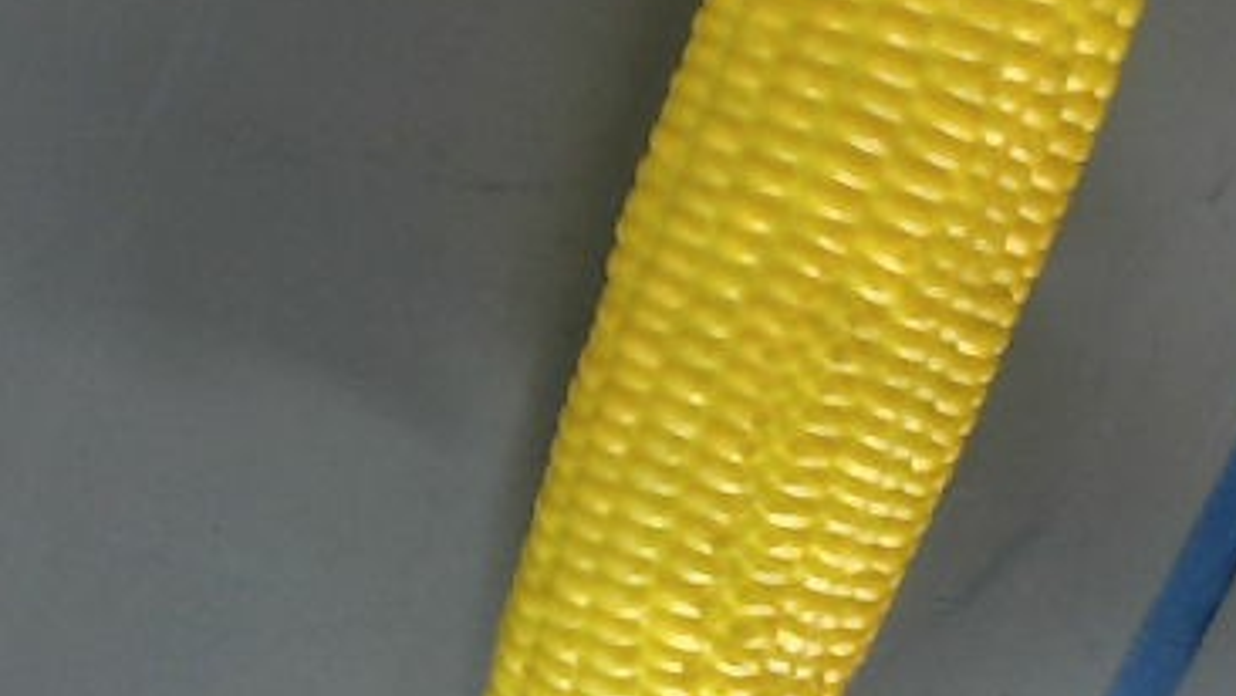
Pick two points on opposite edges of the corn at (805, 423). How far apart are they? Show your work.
Real size ≈ 4.7 cm
Edges: (590, 345), (948, 475)
Apparent size = √((948 - 590)² + (475 - 345)²) = 381 px
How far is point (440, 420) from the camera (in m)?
0.22
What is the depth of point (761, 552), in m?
0.18
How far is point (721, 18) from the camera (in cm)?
18.3
